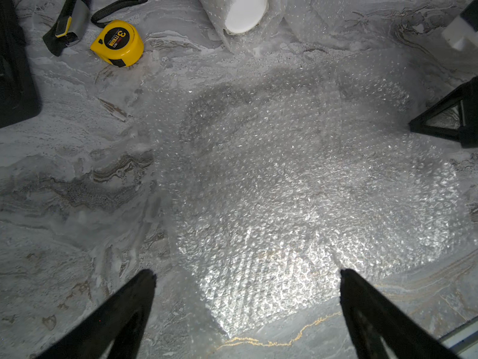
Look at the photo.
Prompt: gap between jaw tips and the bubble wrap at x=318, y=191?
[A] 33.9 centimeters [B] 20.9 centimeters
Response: B

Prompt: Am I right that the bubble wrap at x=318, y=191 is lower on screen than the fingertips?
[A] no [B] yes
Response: A

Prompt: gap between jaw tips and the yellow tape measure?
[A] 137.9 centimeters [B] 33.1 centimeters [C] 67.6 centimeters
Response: B

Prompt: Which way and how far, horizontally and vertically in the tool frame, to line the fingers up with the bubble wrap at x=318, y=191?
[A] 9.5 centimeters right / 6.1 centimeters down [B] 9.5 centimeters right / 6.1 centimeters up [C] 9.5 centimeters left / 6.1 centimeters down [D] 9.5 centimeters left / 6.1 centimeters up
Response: A

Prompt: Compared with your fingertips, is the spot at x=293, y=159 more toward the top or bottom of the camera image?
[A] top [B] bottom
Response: A

